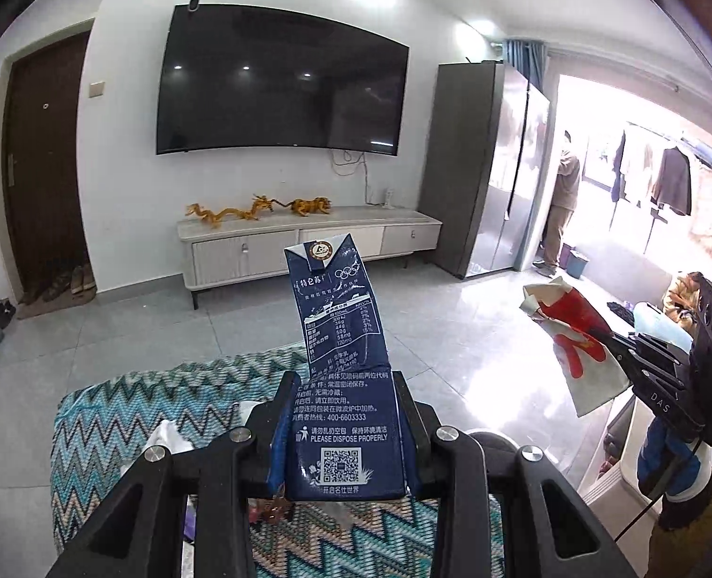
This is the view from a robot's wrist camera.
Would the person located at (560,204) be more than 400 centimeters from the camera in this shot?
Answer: No
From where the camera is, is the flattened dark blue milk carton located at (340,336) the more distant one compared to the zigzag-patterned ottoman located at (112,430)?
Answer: No
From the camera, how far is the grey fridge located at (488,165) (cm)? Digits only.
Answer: 173.5
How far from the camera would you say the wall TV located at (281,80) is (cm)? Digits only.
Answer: 126.0
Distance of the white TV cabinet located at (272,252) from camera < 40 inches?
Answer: No
